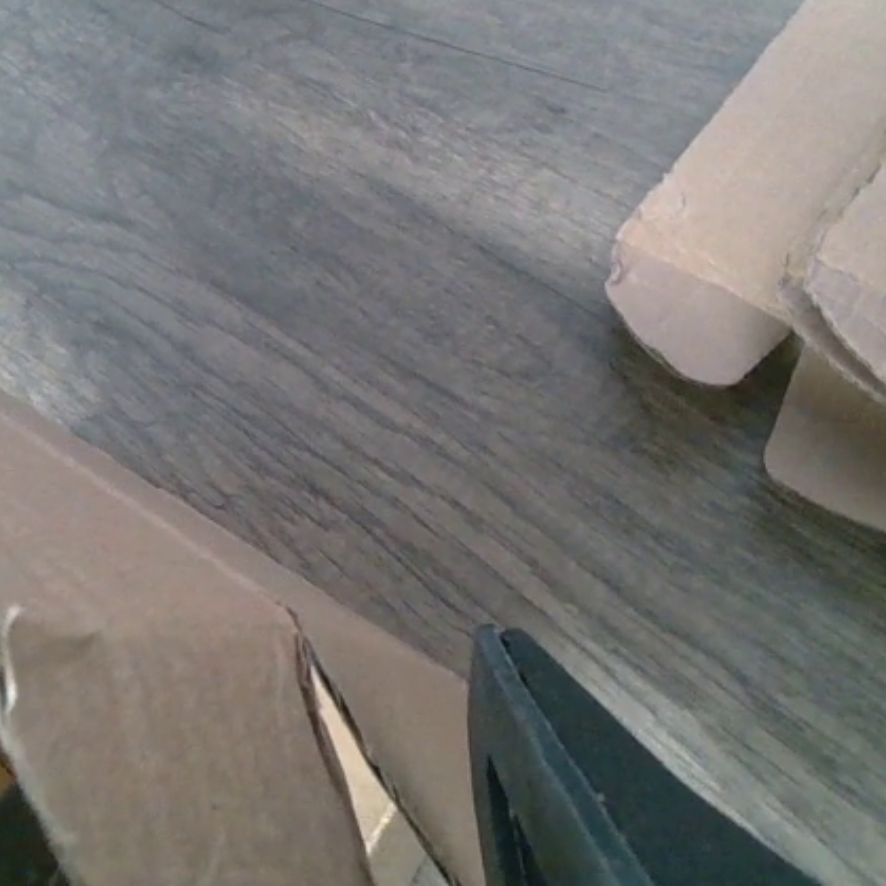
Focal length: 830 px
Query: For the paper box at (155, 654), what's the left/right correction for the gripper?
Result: Left by 1.5 cm.
